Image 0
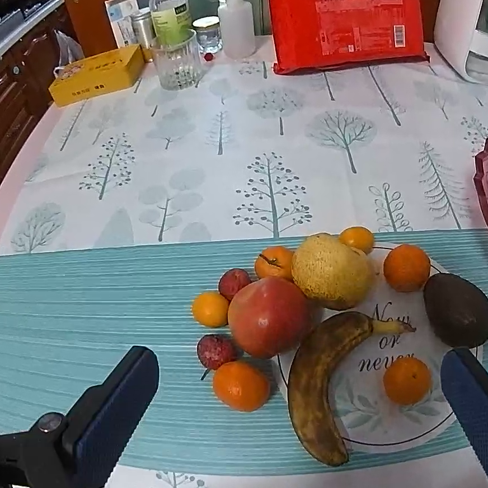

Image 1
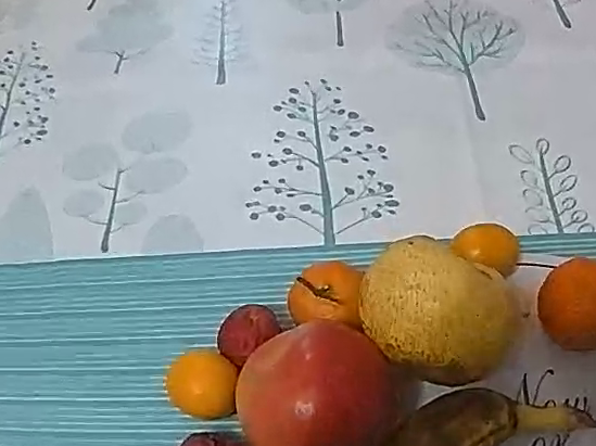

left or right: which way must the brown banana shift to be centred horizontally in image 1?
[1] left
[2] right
[1] left
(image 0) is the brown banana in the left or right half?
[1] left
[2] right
[2] right
